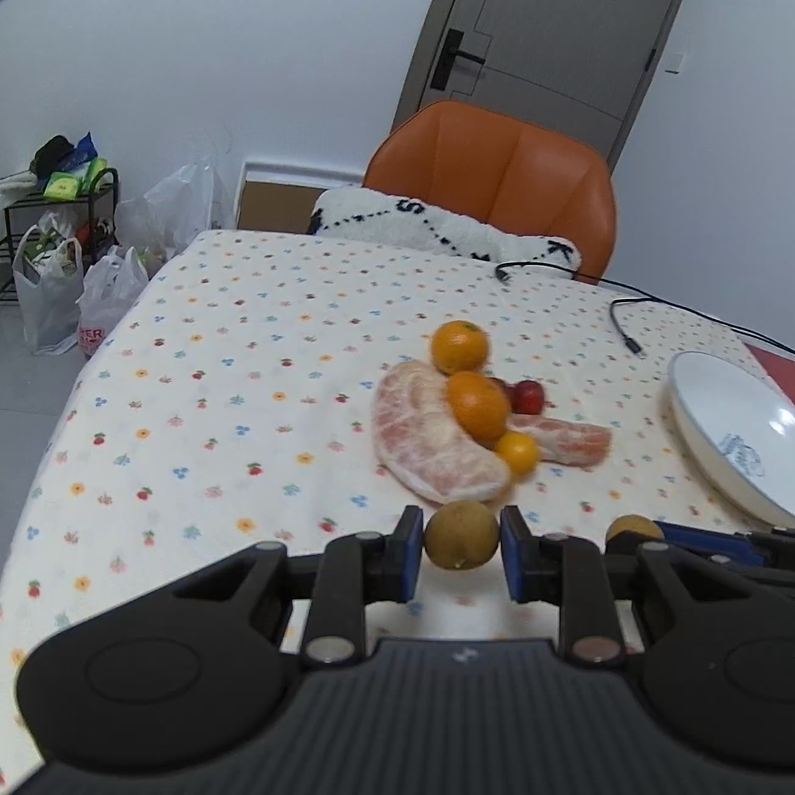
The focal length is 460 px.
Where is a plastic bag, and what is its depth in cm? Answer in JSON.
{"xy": [117, 280], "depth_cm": 94.6}
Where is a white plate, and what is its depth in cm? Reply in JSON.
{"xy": [752, 443], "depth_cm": 35.4}
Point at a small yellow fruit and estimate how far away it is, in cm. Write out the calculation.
Position in the image: (518, 448)
Edges: (503, 434), (533, 468)
Apparent size = sqrt((533 - 503)^2 + (468 - 434)^2) = 45 px
True size: about 2.4 cm
Depth = focal length * true size / apparent size = 460 * 2.4 / 45 = 24.5 cm
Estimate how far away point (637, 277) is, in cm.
147.3
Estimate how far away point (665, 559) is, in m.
0.090
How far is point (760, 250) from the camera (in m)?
0.985
